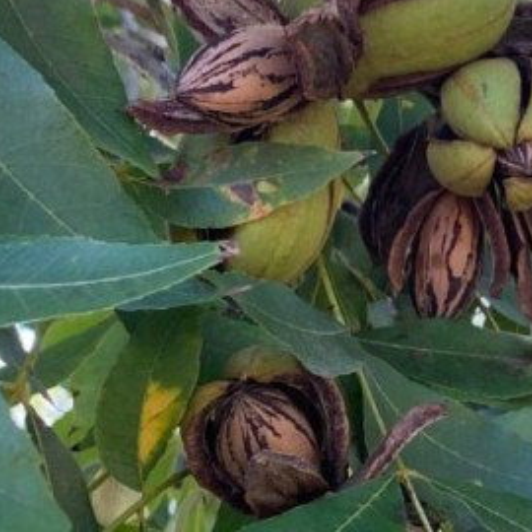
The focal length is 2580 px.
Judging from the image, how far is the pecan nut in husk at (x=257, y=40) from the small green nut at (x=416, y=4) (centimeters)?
3.3cm.
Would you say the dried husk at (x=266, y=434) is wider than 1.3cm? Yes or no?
Yes.
